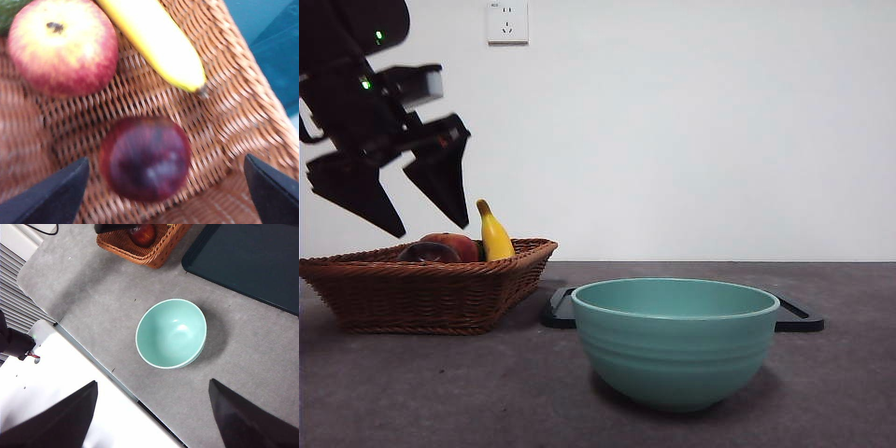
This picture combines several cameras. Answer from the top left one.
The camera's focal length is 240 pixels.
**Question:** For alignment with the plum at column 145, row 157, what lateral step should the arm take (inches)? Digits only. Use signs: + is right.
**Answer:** -0.6

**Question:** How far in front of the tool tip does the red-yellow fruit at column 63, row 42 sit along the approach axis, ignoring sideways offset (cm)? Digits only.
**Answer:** 4.6

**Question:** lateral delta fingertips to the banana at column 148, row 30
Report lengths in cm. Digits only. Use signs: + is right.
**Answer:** -1.6

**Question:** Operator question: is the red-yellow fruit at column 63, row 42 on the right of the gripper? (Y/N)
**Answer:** N

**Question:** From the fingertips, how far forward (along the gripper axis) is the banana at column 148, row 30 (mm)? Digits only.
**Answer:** 89

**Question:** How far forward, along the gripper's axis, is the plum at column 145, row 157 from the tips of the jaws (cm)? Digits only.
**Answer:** 1.8

